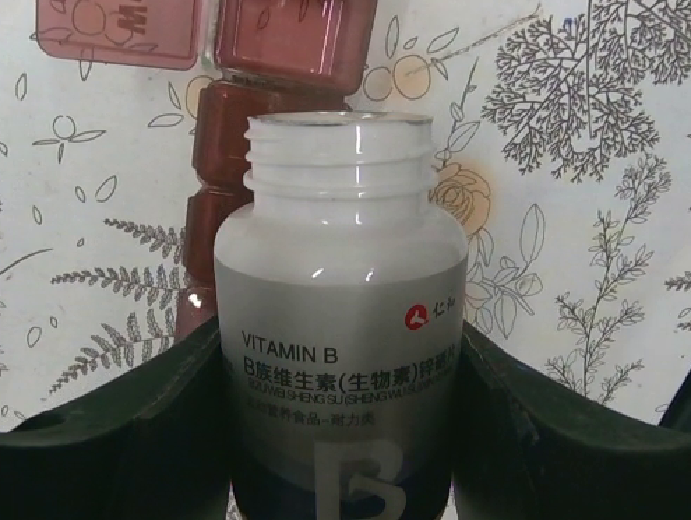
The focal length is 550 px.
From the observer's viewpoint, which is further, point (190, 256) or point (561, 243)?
point (561, 243)

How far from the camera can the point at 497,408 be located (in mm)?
85

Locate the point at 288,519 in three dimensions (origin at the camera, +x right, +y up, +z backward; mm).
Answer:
(-11, -50, -105)

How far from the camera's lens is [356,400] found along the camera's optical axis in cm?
9.4

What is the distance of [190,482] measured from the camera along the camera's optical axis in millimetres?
96

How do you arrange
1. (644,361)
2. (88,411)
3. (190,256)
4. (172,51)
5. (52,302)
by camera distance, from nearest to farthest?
(88,411) → (172,51) → (190,256) → (52,302) → (644,361)

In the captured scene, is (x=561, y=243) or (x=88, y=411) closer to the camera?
(x=88, y=411)

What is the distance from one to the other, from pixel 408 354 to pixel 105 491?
0.166ft

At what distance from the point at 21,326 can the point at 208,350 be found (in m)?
0.107

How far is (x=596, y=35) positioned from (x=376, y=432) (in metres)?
0.133

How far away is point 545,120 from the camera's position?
6.60 inches

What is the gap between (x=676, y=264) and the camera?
19.1 cm

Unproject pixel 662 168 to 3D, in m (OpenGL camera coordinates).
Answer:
(0.104, 0.030, -0.177)

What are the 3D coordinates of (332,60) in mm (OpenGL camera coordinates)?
(-3, 50, -138)

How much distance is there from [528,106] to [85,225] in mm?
141

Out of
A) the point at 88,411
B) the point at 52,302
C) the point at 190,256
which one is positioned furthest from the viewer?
the point at 52,302

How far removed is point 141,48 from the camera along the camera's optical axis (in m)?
0.119

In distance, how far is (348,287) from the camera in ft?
0.288

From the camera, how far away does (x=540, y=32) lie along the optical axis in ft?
0.517

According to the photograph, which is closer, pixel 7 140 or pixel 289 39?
pixel 289 39

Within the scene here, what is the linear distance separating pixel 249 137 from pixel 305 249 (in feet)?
0.075

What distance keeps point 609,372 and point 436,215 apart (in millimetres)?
145

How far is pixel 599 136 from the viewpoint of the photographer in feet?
0.561
